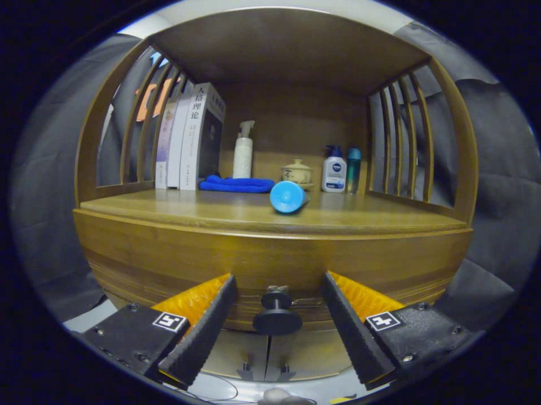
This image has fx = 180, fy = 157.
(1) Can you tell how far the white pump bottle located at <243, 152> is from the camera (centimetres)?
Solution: Approx. 43.3 cm
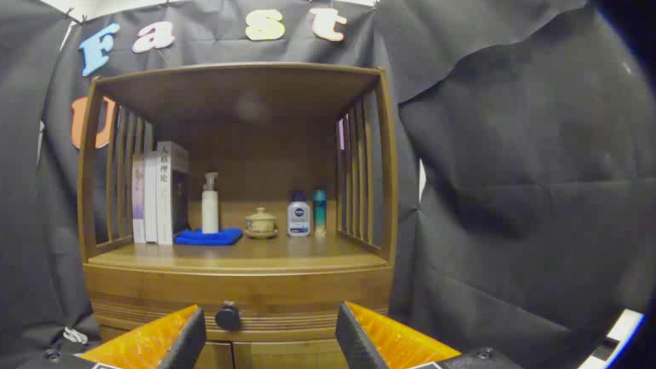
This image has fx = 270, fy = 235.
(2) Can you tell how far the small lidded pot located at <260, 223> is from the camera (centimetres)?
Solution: Approx. 77.6 cm
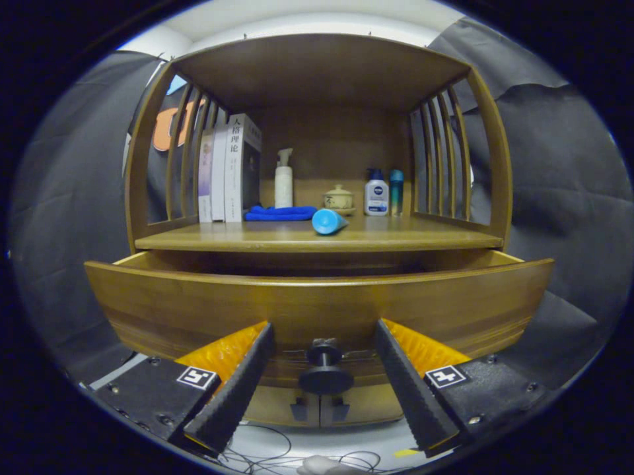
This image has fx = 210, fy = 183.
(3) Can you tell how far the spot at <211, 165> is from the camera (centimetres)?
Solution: Approx. 37.8 cm
